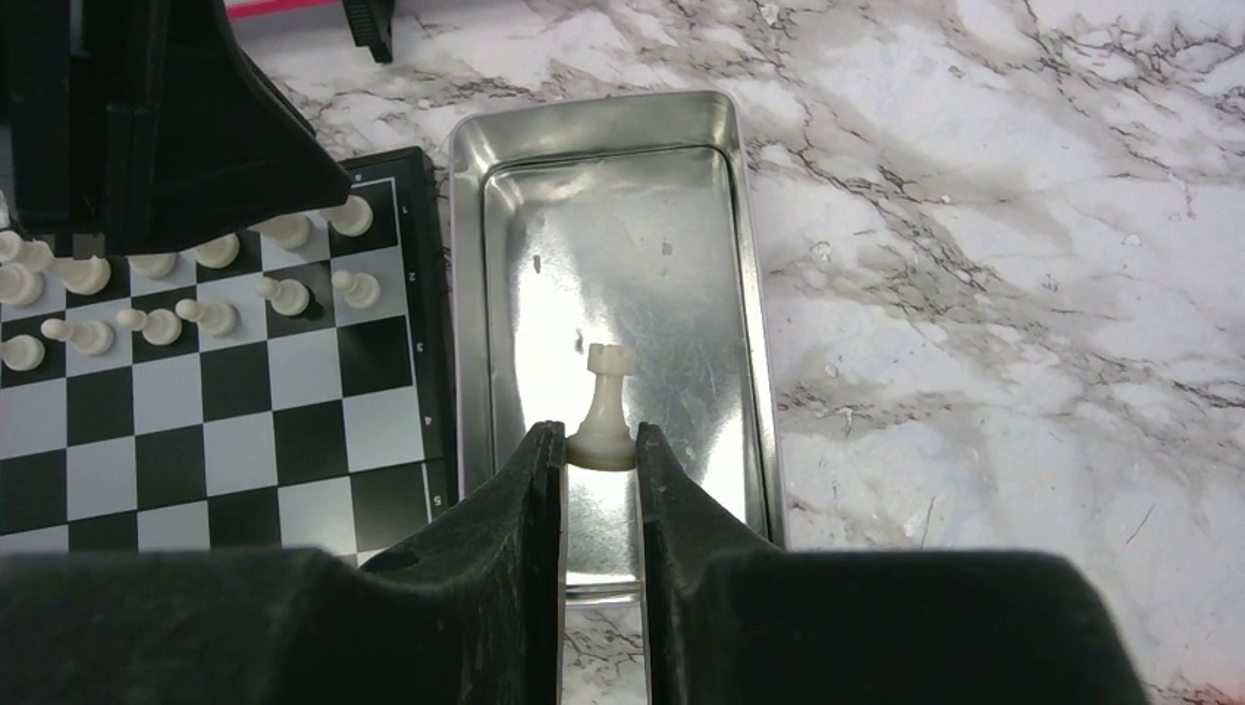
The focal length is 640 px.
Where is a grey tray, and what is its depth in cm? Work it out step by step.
Location: (602, 226)
Endpoints: (455, 336), (760, 316)
Apparent size = sqrt((760 - 455)^2 + (336 - 316)^2) = 306 px
Actual size: about 13.6 cm
Depth = focal length * actual size / apparent size = 640 * 13.6 / 306 = 28.4 cm
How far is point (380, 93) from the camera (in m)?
0.31
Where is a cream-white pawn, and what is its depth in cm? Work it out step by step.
Location: (88, 334)
Endpoints: (45, 336), (113, 339)
Apparent size = sqrt((113 - 45)^2 + (339 - 336)^2) = 68 px
Actual size: about 2.9 cm
Depth = focal length * actual size / apparent size = 640 * 2.9 / 68 = 27.3 cm
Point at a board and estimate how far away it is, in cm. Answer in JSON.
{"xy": [262, 436], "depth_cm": 27.2}
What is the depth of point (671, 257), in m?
0.29
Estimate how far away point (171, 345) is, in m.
0.28
